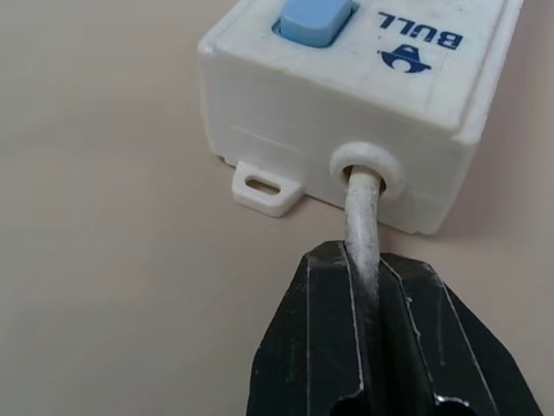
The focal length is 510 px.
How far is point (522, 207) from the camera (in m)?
0.14
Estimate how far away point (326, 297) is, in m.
0.07
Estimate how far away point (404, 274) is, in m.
0.08
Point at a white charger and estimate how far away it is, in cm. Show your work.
Position in the image: (360, 55)
Opposite edges: (235, 7), (495, 88)
Span in pixels = √((495 − 235)² + (88 − 7)²) = 272 px
Physical span ≈ 6.0 cm
Depth = focal length × physical span / span in pixels = 510 × 6.0 / 272 = 11.2 cm
